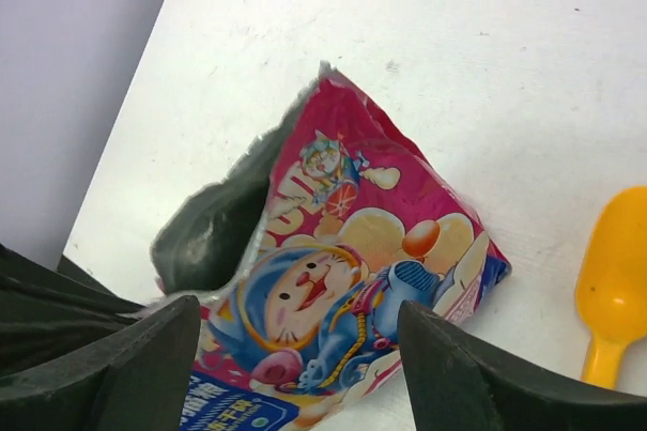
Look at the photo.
(1) Tell me how much farther the gripper must advance to line up with the yellow scoop.
Solution: 12 centimetres
(2) Does the yellow scoop appear on the left or right relative to the tool tip?
Solution: right
